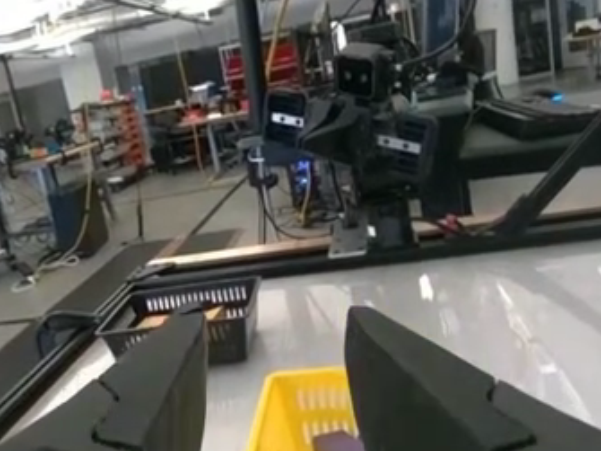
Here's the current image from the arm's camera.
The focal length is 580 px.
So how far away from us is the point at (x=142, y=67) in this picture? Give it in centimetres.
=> approx. 549.0 centimetres
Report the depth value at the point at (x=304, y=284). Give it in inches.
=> approx. 31.1 inches
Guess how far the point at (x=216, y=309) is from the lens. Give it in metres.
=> approx. 0.673 metres
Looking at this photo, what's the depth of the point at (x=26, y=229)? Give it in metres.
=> approx. 5.358 metres
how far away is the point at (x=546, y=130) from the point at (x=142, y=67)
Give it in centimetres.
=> approx. 491.0 centimetres
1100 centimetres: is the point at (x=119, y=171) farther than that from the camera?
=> nope
